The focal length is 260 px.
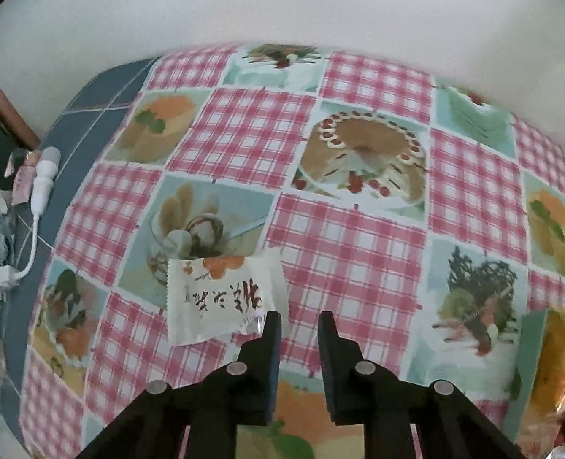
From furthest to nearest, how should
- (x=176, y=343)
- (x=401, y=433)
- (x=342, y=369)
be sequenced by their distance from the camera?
(x=176, y=343)
(x=342, y=369)
(x=401, y=433)

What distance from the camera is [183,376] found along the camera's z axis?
16.0cm

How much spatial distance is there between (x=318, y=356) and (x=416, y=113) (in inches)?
10.00

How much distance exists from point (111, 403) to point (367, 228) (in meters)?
0.27

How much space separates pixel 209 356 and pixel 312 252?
10.9 centimetres

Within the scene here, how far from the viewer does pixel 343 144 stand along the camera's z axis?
22.7 centimetres

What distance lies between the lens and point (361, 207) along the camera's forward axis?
0.655 ft

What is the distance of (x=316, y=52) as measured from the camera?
10.35 inches

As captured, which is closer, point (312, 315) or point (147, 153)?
point (312, 315)

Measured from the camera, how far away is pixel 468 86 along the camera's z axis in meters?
0.24

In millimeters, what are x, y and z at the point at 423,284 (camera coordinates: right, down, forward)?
(106, 40, 171)

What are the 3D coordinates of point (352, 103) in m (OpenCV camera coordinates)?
(0.071, -0.134, 0.244)

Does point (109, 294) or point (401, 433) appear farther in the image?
point (109, 294)

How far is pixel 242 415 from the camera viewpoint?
0.198ft

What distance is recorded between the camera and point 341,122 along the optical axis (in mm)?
237

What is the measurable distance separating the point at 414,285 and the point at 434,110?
0.646ft

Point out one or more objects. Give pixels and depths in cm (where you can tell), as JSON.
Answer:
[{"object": "white cable", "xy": [40, 191]}, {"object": "white snack packet", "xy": [222, 298], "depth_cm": 18.0}]

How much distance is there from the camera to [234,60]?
27.6 cm
